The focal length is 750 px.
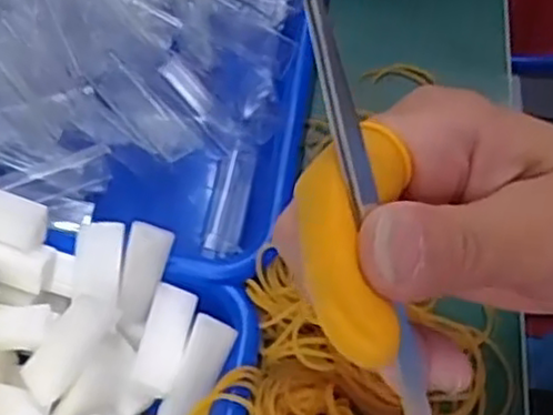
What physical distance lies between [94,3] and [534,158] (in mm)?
241

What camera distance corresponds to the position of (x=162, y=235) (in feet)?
1.00

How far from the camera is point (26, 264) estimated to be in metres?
0.30

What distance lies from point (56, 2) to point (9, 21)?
2.4 centimetres

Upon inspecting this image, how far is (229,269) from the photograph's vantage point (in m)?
0.33

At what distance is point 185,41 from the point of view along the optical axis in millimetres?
376

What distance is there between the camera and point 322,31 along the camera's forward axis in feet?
0.55

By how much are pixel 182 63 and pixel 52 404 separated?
0.18m

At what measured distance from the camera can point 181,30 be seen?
1.227 feet

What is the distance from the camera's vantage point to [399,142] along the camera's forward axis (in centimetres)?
18.3

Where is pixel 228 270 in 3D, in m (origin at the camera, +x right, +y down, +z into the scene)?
(-0.022, 0.027, 0.327)

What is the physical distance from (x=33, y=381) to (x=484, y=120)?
19.8 cm

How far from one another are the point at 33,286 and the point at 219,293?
7.8cm

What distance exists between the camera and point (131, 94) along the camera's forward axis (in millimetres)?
362

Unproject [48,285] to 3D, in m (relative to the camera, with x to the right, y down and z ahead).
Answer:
(-0.098, 0.034, 0.314)

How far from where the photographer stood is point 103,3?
36.0 cm

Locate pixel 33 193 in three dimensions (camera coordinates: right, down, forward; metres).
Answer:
(-0.114, -0.006, 0.340)

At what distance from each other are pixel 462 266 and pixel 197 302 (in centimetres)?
16.5
